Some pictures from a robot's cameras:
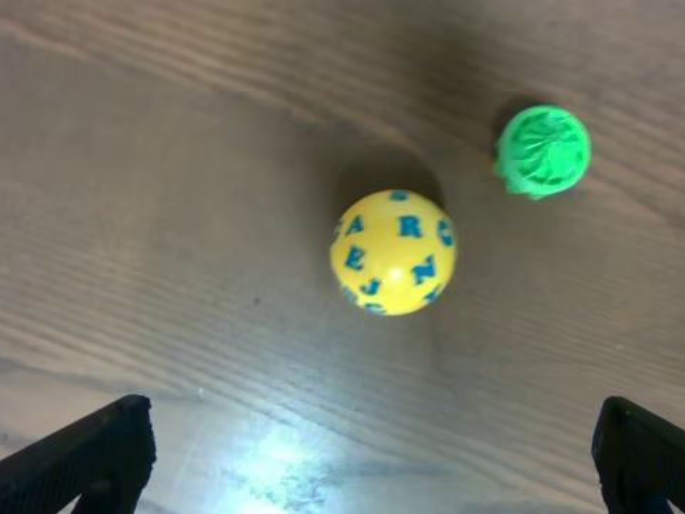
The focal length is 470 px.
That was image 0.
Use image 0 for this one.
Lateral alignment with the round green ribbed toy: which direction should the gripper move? right
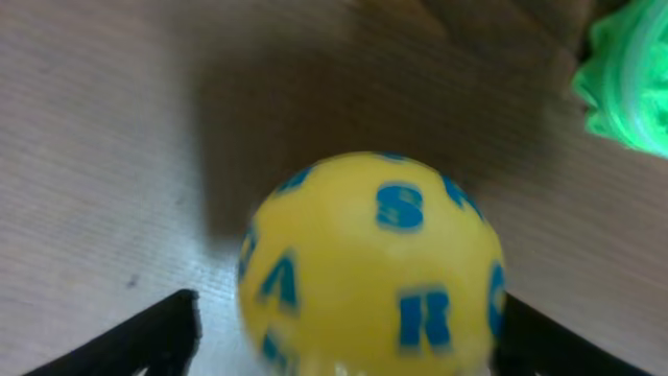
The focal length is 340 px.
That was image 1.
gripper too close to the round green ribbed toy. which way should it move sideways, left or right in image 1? left
